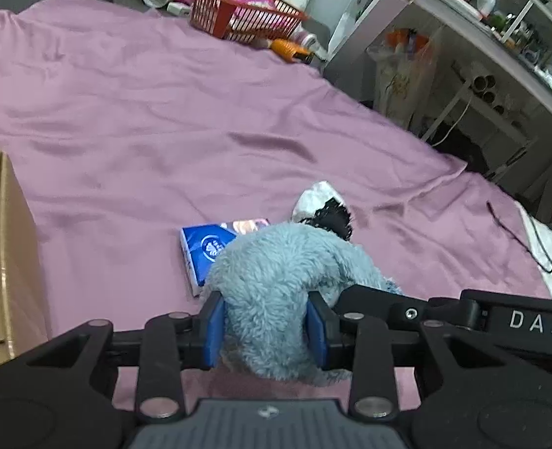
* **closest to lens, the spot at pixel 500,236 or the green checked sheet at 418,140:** green checked sheet not visible
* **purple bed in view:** true
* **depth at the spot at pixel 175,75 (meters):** 0.411
